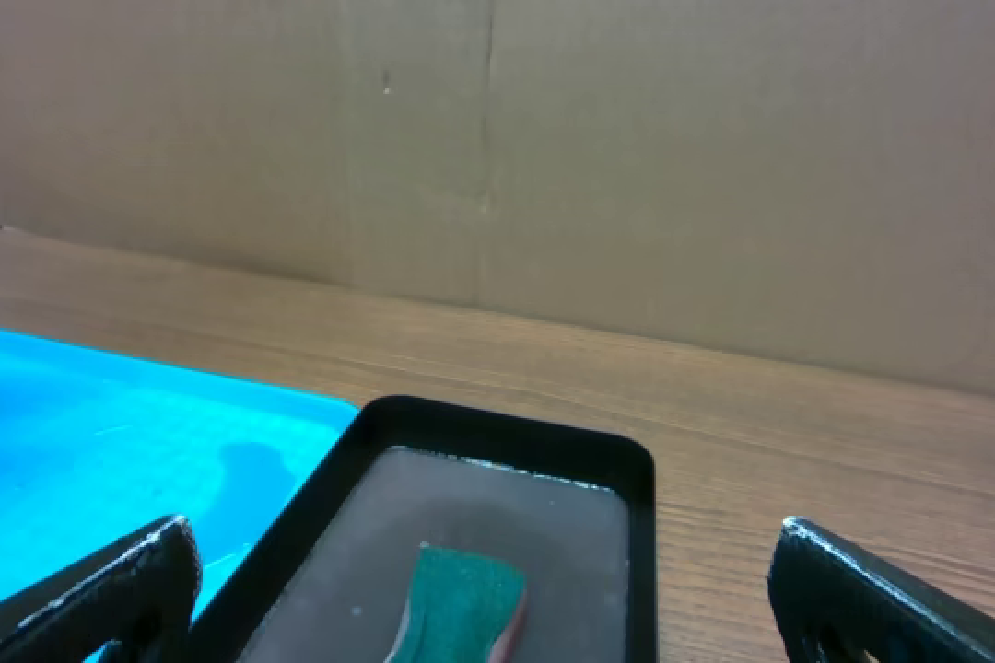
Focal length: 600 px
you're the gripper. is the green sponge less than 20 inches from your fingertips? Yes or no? Yes
